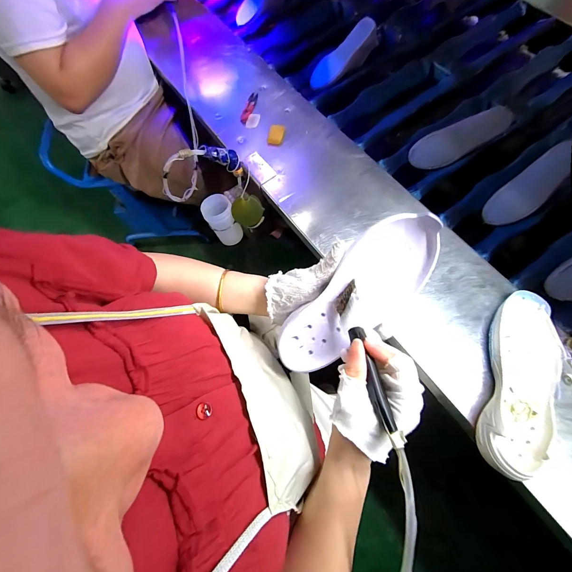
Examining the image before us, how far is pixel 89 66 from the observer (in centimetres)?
61.0

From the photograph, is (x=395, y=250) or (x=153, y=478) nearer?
(x=153, y=478)

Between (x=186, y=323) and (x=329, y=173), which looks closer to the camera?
(x=186, y=323)

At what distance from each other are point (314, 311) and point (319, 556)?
22.8cm

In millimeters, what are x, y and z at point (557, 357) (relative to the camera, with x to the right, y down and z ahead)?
(434, 114, 465)

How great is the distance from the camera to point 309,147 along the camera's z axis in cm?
66.3

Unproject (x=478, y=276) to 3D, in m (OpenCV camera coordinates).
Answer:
(0.361, -0.019, 0.539)

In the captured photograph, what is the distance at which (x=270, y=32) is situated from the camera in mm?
889

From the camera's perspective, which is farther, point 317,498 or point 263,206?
point 263,206

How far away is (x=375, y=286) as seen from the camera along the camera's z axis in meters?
0.33

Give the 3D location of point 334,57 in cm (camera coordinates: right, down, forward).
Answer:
(13.4, -63.6, 77.3)

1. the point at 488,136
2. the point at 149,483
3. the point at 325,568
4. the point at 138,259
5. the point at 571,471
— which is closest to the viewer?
the point at 149,483

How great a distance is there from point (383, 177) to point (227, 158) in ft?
1.10

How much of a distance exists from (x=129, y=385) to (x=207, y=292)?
18.1 cm

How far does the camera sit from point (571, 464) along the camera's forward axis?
1.443 ft

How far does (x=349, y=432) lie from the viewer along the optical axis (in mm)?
260

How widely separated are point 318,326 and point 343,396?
0.10 m

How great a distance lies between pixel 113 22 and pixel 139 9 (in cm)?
6.5

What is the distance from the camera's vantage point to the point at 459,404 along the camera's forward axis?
471 mm

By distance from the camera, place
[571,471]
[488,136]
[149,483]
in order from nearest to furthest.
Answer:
[149,483]
[571,471]
[488,136]

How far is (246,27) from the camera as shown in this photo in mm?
909

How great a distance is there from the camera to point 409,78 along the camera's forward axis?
0.79 meters

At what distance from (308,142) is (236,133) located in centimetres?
19.0
